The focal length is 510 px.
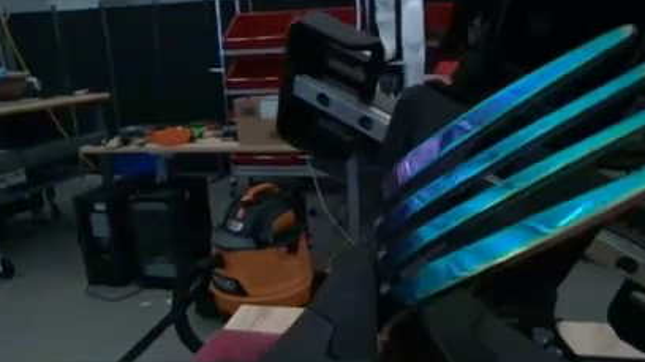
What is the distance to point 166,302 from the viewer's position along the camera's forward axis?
2.700 metres

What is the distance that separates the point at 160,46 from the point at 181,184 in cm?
202.6

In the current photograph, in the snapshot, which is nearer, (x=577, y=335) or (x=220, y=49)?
(x=577, y=335)

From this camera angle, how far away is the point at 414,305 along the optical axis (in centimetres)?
8.0

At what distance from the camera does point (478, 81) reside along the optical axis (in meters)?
0.179

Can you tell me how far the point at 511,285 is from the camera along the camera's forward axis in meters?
0.159

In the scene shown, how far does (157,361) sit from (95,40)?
131.29 inches

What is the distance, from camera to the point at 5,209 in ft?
11.822

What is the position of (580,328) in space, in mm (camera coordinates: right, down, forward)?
(356, 202, 683)

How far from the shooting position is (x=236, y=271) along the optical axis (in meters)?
2.279

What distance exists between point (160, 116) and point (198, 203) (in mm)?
1788

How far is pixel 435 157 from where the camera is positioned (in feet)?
0.292

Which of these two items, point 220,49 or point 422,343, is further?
point 220,49

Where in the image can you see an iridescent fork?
(531, 179)

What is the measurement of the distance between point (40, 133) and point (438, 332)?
4.045 m

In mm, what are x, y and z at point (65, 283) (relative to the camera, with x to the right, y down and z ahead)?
(-1471, 591, 2981)

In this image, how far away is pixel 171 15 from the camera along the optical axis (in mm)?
4454

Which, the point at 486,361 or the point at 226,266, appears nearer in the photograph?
the point at 486,361
